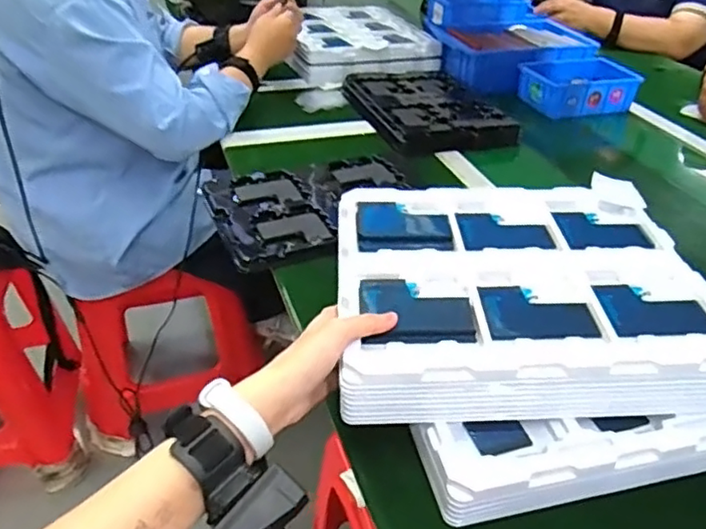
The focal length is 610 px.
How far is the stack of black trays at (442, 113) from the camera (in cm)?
108.6
